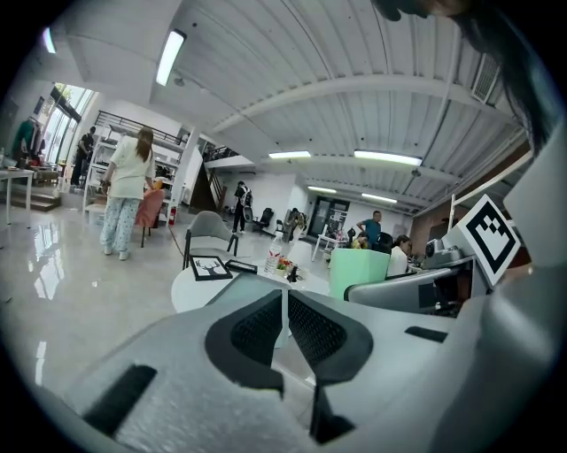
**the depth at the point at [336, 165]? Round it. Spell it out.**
Three hundred fifty-six centimetres.

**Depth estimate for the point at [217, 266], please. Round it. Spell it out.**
Fifty-five centimetres.

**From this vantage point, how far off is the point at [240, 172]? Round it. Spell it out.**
Five hundred seventy-seven centimetres.

